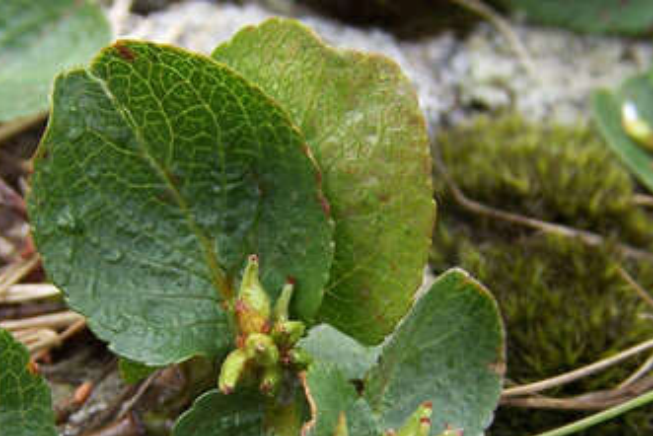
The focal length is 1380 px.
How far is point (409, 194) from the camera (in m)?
0.087
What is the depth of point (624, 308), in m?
0.107
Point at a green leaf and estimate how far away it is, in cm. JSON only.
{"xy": [352, 162], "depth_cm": 8.8}
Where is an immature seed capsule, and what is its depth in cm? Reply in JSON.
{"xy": [251, 300], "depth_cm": 8.8}
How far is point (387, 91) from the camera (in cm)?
8.7
